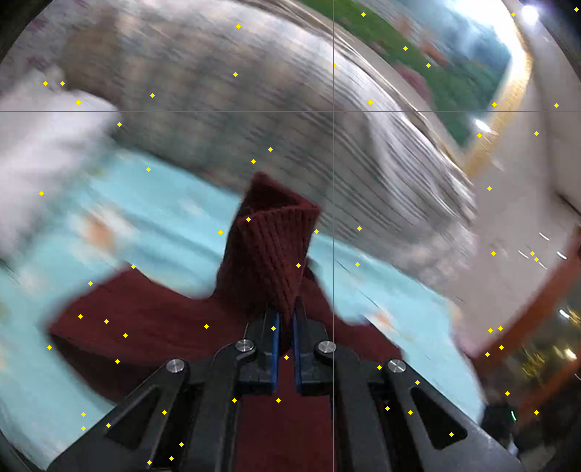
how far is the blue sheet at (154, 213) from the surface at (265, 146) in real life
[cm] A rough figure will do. Approx. 22 cm.
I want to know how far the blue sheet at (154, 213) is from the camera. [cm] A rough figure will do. Approx. 31 cm.
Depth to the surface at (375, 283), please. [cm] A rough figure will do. Approx. 55 cm.
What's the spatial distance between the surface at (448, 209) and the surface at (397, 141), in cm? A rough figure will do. Approx. 34 cm.
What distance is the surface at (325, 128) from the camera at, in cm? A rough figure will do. Approx. 37 cm.
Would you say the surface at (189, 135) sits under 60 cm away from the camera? Yes.
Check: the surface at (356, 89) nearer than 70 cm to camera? Yes.
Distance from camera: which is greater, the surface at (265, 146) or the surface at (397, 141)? The surface at (397, 141).
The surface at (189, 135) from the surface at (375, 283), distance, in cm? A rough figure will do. Approx. 54 cm.
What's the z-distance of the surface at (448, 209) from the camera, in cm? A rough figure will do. Approx. 61 cm.
